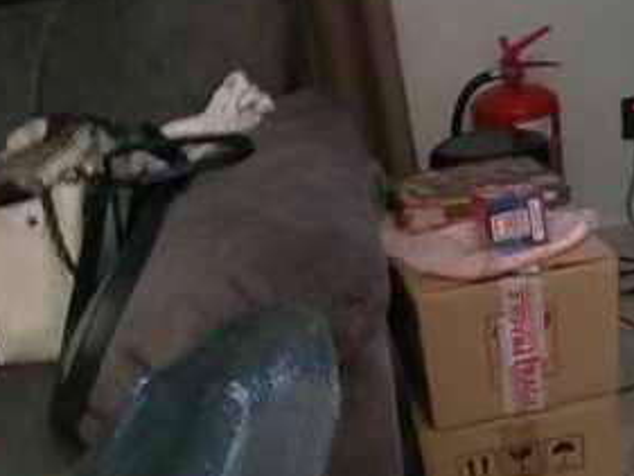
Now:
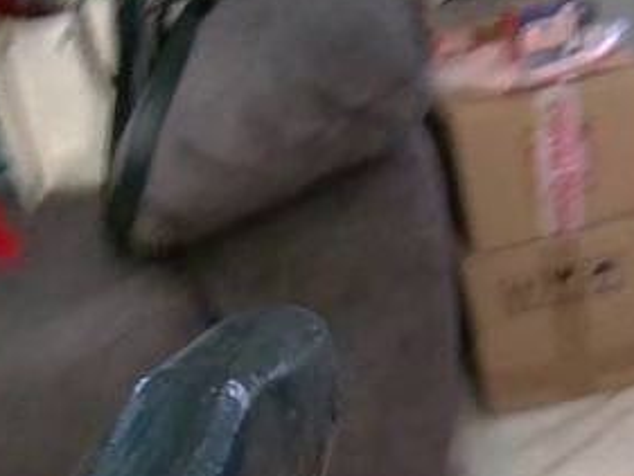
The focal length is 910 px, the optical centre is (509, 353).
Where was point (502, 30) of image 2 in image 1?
[472, 211]
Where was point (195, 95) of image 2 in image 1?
[149, 302]
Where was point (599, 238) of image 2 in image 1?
[558, 419]
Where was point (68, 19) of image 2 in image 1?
[36, 204]
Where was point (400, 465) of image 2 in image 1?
out of view
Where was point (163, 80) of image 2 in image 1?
[121, 279]
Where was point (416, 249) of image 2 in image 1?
[364, 450]
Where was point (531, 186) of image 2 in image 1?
[492, 369]
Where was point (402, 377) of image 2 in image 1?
out of view
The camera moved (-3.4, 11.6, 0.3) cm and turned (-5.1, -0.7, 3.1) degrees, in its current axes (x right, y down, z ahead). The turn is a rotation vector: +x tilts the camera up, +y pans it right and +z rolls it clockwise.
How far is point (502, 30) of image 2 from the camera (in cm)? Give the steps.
Match in image 1: (472, 211)
Lens distortion: small
With the camera's turn undone = (472, 211) rotated by (5.1, 0.7, -3.1) degrees = (473, 129)
Disparity in y = 129 - 30 = 99 px
Pixels from centre = 129 - 353 = -224 px
Depth = (focal length * move down - pixels from centre * move ahead) / disparity = (910 * 11.6 - (-224) * 0.3) / 99 = (10556 - (-67.2)) / 99 = 10623.2 / 99 = 107.3 cm
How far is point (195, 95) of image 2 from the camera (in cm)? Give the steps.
Match in image 1: (149, 302)
Lens distortion: small
With the camera's turn undone = (149, 302) rotated by (5.1, 0.7, -3.1) degrees = (155, 240)
Disparity in y = 240 - 95 = 145 px
Pixels from centre = 240 - 353 = -113 px
Depth = (focal length * move down - pixels from centre * move ahead) / disparity = (910 * 11.6 - (-113) * 0.3) / 145 = (10556 - (-33.9)) / 145 = 10589.9 / 145 = 73.0 cm
